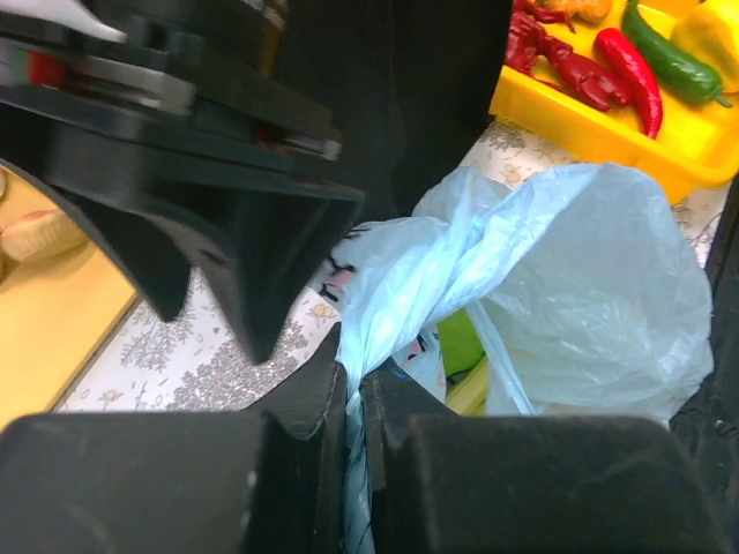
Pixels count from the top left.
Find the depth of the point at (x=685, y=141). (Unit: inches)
16.6in.
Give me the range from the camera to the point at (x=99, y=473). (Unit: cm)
3.0cm.
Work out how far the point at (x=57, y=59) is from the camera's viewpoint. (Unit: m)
0.086m.
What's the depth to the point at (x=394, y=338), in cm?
10.8cm.
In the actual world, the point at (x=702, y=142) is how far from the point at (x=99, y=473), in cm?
53.6cm.
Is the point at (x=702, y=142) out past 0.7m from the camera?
No.
